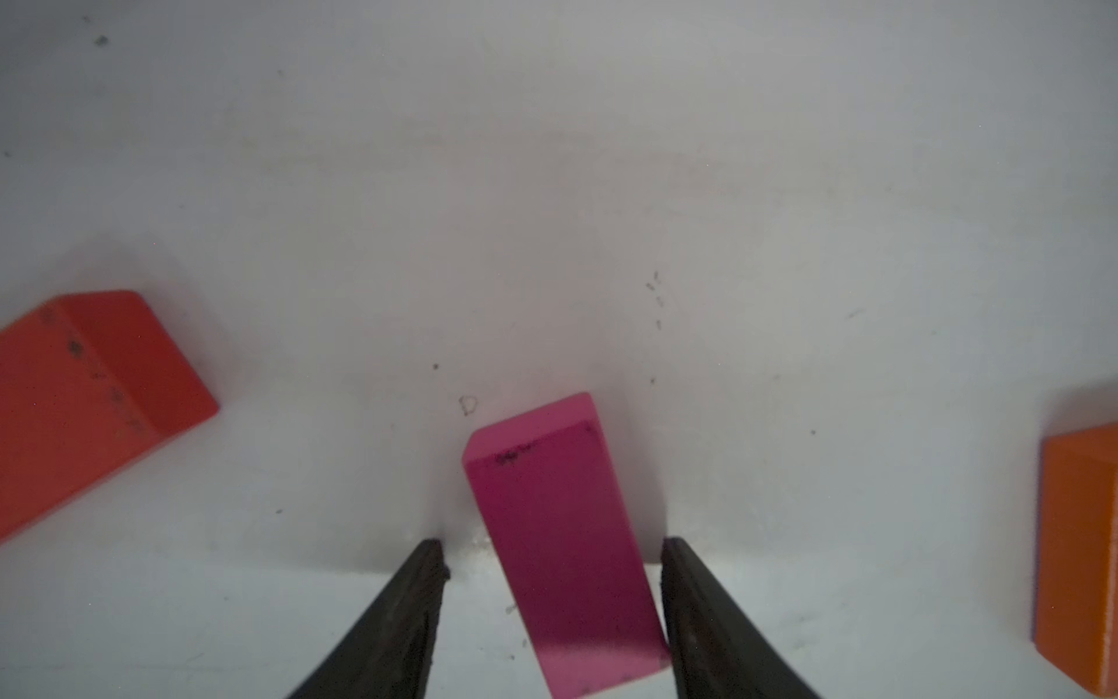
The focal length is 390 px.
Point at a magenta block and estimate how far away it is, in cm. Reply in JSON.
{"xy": [537, 464], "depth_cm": 7.7}
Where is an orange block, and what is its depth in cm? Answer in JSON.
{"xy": [102, 391], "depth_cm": 7.2}
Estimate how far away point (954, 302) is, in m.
0.087
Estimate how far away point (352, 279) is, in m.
0.082
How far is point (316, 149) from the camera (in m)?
0.077
